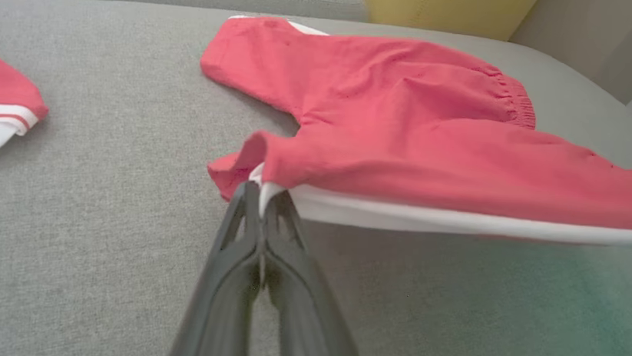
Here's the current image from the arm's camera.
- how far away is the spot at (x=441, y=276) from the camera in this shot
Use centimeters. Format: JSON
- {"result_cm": 26.4}
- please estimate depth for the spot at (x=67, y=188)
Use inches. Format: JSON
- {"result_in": 7.9}
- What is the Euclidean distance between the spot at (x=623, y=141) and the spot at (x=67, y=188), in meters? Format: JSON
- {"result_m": 0.615}
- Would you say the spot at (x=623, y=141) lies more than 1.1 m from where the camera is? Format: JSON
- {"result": false}
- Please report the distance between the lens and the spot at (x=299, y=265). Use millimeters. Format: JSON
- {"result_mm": 77}
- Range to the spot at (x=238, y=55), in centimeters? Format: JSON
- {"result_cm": 31.9}
